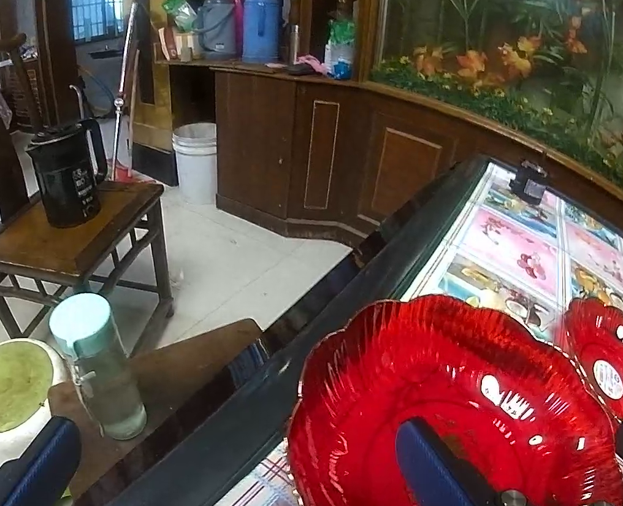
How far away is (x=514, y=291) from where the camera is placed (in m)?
0.308

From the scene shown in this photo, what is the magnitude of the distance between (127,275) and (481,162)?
1.233 metres

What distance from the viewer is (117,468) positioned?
0.153 meters

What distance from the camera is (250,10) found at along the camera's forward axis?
4.372 ft

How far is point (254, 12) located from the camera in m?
1.332

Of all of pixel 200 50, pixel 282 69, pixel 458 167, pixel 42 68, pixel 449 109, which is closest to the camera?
pixel 458 167

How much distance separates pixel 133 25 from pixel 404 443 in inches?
87.16

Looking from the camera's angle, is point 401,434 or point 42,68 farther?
point 42,68

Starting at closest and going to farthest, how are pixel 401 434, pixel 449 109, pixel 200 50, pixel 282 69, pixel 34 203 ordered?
1. pixel 401 434
2. pixel 34 203
3. pixel 449 109
4. pixel 282 69
5. pixel 200 50

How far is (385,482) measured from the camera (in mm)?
155

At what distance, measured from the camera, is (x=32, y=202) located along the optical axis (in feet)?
2.833

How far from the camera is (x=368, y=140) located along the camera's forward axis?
57.73 inches

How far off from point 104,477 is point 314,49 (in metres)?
1.570

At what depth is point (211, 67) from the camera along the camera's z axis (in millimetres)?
1498

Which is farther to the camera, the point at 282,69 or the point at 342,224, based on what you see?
the point at 342,224

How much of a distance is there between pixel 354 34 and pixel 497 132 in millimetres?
618

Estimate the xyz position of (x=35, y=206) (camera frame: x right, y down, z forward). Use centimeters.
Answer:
(-77.2, -16.5, 86.6)

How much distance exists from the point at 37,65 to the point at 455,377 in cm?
388.9

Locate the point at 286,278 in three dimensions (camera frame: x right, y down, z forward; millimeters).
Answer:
(-96, 99, 1454)

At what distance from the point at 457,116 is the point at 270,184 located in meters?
0.831

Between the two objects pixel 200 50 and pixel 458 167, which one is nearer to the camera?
pixel 458 167

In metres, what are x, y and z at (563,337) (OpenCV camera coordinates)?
(0.219, 0.059, 0.265)

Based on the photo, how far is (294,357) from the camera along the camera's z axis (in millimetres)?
220
